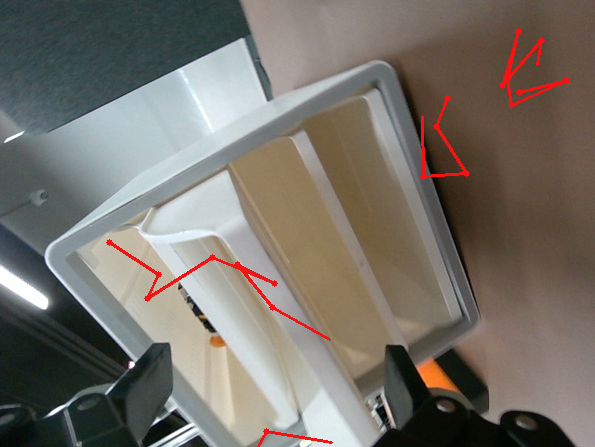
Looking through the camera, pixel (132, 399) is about one hundred seventeen millimetres away.
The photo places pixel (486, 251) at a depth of two hundred ninety-six millimetres.
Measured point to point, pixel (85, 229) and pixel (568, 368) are three hundred seventy-one millimetres apart.
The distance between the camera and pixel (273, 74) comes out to six hundred fifty-one millimetres.
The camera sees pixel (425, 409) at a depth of one hundred three millimetres.
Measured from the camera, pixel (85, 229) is two hundred fifty-two millimetres away.
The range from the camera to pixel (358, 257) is three hundred twenty-one millimetres.
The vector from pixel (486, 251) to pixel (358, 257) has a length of one hundred six millimetres.
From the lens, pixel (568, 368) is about two hundred seventy-one millimetres away.
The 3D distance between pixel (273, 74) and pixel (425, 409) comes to six hundred forty-five millimetres.
